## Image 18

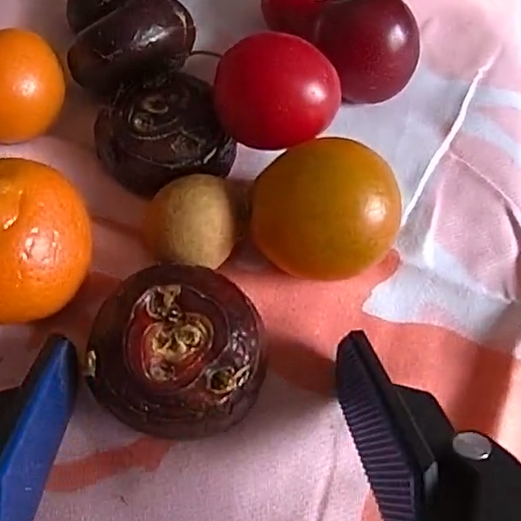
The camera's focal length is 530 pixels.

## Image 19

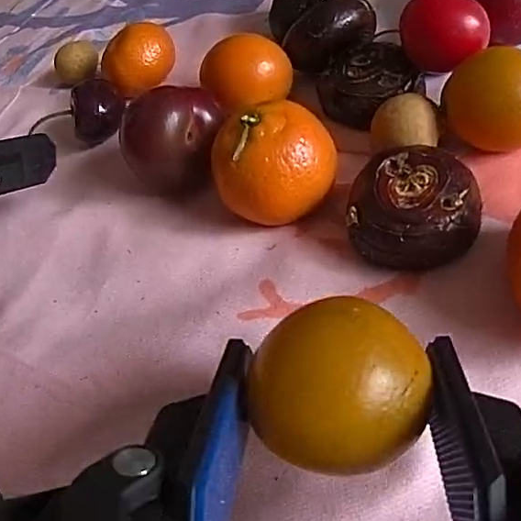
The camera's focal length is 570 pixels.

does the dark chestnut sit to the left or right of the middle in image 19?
right
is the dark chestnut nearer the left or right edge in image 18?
left
